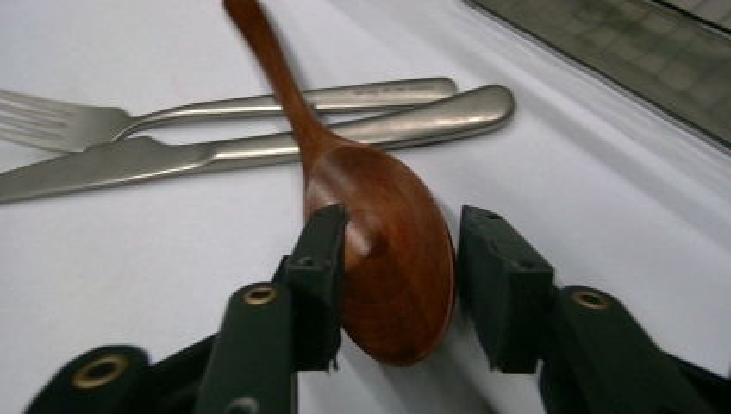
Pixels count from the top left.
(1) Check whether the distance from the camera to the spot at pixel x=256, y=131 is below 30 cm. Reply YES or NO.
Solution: YES
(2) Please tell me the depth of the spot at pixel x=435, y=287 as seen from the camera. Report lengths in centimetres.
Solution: 8.5 cm
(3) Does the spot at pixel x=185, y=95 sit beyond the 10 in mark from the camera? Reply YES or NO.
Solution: NO
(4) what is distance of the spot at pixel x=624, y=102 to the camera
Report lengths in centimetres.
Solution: 13.1 cm
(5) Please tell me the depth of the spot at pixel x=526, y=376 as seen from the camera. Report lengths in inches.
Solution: 3.7 in
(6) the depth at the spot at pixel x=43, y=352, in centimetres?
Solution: 11.2 cm
